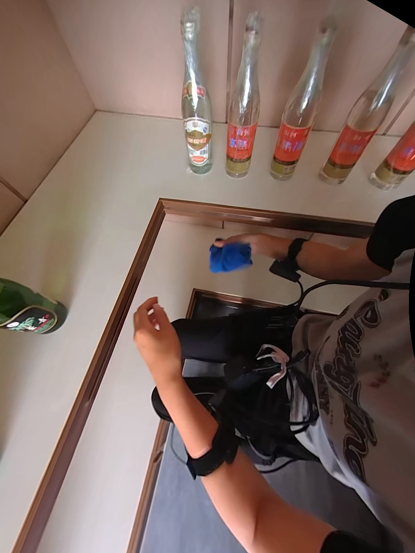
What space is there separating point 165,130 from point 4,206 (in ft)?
1.82

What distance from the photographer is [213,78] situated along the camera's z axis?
23.57 inches

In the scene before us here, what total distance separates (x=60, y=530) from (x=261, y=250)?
126.2cm

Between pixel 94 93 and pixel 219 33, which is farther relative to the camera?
pixel 94 93

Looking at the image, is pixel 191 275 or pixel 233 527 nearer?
pixel 233 527

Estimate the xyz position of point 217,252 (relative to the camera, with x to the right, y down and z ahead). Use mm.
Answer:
(27, -68, 562)

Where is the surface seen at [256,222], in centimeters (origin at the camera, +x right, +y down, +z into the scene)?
(13.2, -14.7, 53.9)

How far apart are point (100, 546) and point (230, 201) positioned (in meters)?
1.50

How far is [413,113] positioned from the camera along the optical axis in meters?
0.55

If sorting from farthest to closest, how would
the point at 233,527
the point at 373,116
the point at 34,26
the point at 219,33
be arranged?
the point at 34,26 → the point at 219,33 → the point at 373,116 → the point at 233,527

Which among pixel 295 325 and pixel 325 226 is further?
pixel 325 226

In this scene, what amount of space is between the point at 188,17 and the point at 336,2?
8.88 inches

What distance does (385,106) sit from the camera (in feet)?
1.23

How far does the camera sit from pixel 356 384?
0.22 meters

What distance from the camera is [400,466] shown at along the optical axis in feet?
0.53

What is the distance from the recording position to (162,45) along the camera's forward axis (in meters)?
0.40

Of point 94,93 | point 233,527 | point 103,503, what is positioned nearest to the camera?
point 233,527

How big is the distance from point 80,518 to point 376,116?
158.0 cm

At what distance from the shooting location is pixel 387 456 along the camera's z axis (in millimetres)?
174

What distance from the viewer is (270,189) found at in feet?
2.39

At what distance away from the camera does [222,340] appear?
1.834 feet

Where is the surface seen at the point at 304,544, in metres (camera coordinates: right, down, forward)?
(0.097, 0.269, 0.199)

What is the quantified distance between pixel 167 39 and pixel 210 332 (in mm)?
657
